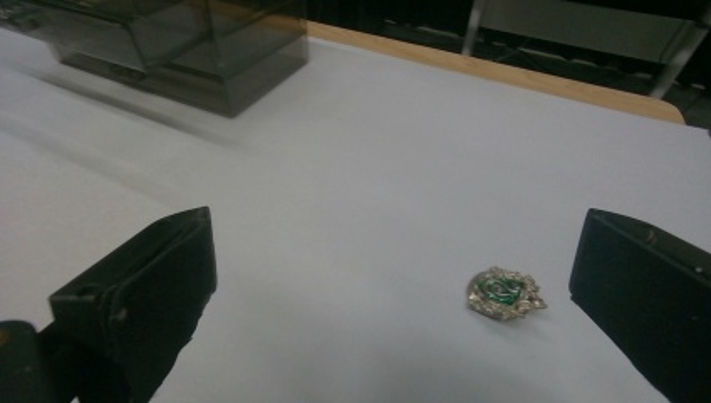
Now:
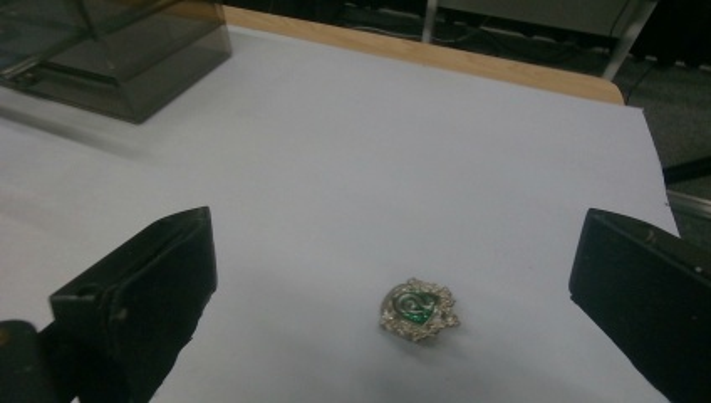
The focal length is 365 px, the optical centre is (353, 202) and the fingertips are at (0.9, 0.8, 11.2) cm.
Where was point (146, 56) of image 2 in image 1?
[245, 58]
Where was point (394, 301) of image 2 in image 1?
[480, 285]
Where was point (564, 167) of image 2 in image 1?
[626, 179]
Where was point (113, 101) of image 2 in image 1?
[209, 97]
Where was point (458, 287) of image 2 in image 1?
[537, 278]
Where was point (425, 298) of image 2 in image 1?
[510, 283]
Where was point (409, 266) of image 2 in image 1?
[484, 258]
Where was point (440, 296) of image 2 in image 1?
[524, 282]
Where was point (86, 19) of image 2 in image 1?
[208, 23]
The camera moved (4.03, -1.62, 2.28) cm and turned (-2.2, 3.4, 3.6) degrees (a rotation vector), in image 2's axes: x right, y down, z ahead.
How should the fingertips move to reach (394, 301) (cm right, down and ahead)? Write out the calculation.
Same point in image 1: (480, 285)
Lens distortion: small
With the camera's turn undone = (480, 285) rotated by (2.2, -3.4, -3.6) degrees = (460, 262)
Shift in x = 460 - 394 = 66 px
Pixels from centre = 460 - 353 = 107 px
Depth = (focal length × move right - pixels from centre × move ahead) / shift = (365 × 4.03 - 107 × 2.28) / 66 = (1470.95 - 243.96) / 66 = 1226.99 / 66 = 18.6 cm
Right of the camera = (x - centre x) × depth / focal length = (394 - 353) × 18.6 / 365 = 2.1 cm
Down from the camera = (y - centre y) × depth / focal length = (301 - 202) × 18.6 / 365 = 5.0 cm
From the fingertips = (right, down, depth) - fingertips = (2.1, 5.0, 18.6) - (0.9, 0.8, 11.2) = (1.2, 4.2, 7.4) cm
Between the fingers? no
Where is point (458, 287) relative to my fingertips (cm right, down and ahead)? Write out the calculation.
Same point in image 1: (537, 278)
Lens distortion: small
With the camera's turn undone = (537, 278) rotated by (2.2, -3.4, -3.6) degrees = (513, 251)
Shift in x = 513 - 458 = 55 px
Pixels from centre = 513 - 353 = 160 px
Depth = (focal length × move right - pixels from centre × move ahead) / shift = (365 × 4.03 - 160 × 2.28) / 55 = (1470.95 - 364.8) / 55 = 1106.15 / 55 = 20.1 cm
Right of the camera = (x - centre x) × depth / focal length = (458 - 353) × 20.1 / 365 = 5.8 cm
Down from the camera = (y - centre y) × depth / focal length = (287 - 202) × 20.1 / 365 = 4.7 cm
From the fingertips = (right, down, depth) - fingertips = (5.8, 4.7, 20.1) - (0.9, 0.8, 11.2) = (4.9, 3.9, 8.9) cm
Between the fingers? no
